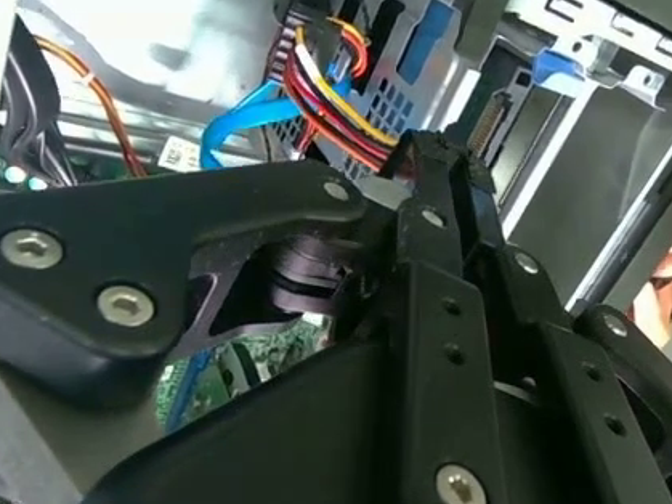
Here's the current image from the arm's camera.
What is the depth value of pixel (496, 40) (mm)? I'd estimate 181 mm.
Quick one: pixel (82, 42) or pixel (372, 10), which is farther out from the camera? My answer is pixel (82, 42).
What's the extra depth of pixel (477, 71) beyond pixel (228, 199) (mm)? 84 mm.
